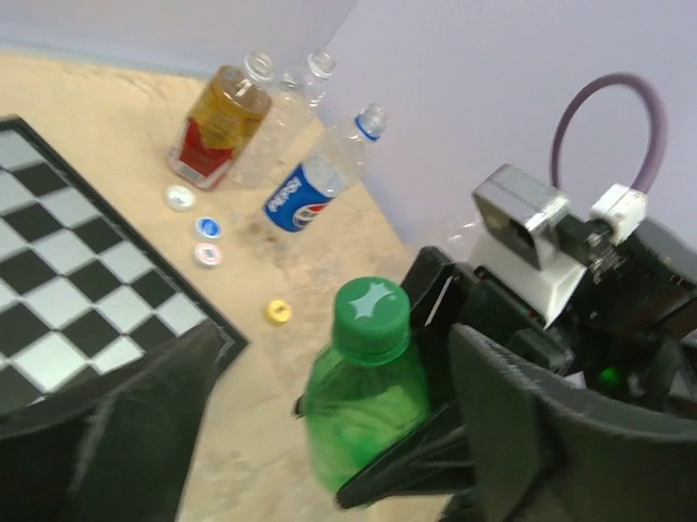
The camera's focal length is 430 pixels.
Operator: In the camera image, which way should you move to go from the white cap @ (207, 255) toward the Pepsi bottle @ (332, 165), right or left?
Robot: right
Operator: Sweeping the gripper from the image's right edge toward its left edge, which object does it meet first, the white cap @ (207, 255) or the Pepsi bottle @ (332, 165)?
Robot: the Pepsi bottle
